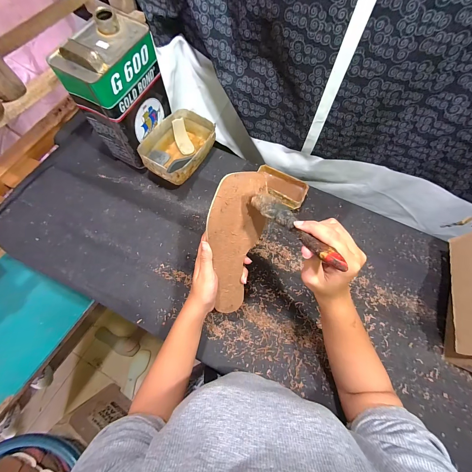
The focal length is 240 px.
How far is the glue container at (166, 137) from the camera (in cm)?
57.1
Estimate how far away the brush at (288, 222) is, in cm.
26.5
